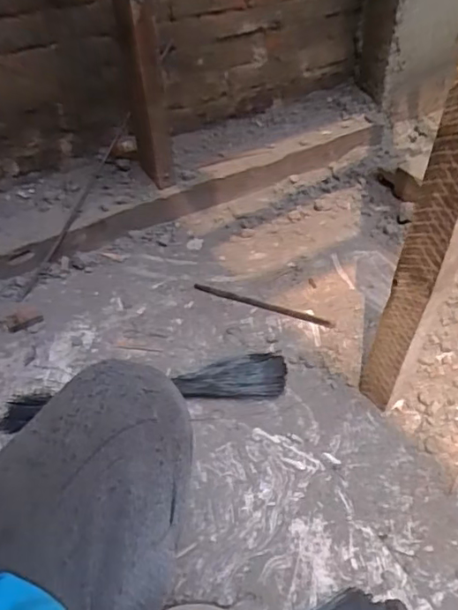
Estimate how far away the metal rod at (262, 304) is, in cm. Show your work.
Edge pixels: (193, 285), (334, 325)
Real size ≈ 28.0 cm
Apparent size = √((334 − 193)² + (325 − 285)²) = 147 px
Focal length ≈ 550 px
Distance = focal length × real size / apparent size = 550 × 28.0 / 147 = 104.8 cm
